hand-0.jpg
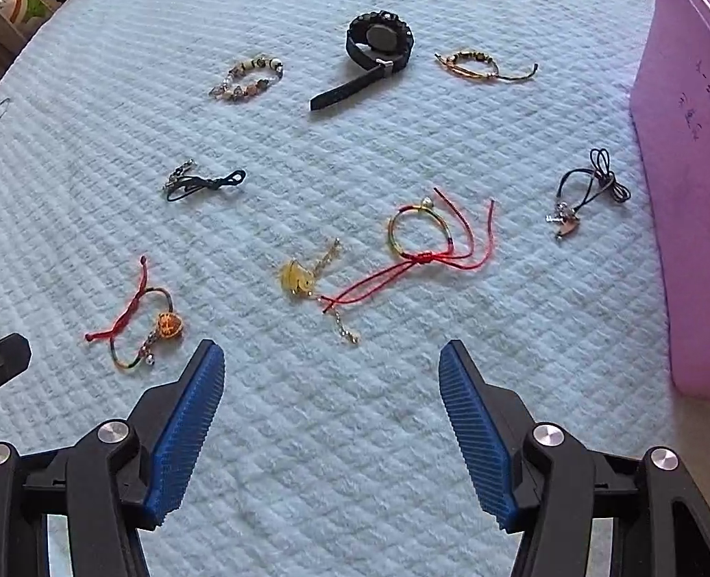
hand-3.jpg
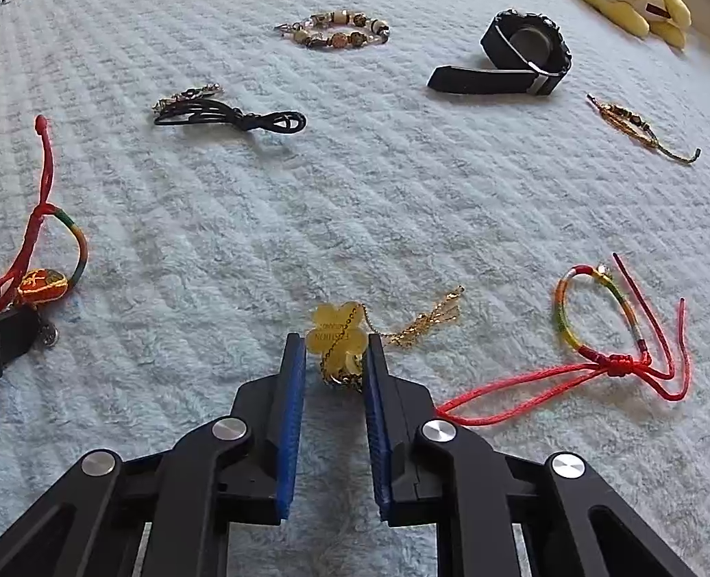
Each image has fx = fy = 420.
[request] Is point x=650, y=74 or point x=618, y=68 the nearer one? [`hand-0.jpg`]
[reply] point x=650, y=74
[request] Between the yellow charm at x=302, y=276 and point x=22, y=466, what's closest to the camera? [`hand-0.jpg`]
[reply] point x=22, y=466
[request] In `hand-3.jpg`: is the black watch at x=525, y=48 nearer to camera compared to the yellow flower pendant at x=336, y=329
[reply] no
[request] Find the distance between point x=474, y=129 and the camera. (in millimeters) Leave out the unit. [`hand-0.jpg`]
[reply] 332
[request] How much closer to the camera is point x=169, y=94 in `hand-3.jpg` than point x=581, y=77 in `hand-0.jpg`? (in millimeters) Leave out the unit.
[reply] 149
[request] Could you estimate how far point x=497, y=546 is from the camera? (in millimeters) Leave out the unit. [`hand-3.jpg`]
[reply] 51
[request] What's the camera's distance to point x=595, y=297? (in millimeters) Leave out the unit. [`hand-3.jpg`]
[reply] 153
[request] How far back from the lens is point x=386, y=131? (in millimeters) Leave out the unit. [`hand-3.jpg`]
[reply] 194
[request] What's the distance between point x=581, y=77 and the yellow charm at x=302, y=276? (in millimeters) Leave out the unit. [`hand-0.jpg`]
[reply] 343
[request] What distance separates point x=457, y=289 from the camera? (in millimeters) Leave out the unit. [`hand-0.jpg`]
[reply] 281
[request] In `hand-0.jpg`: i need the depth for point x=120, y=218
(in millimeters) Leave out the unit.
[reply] 342
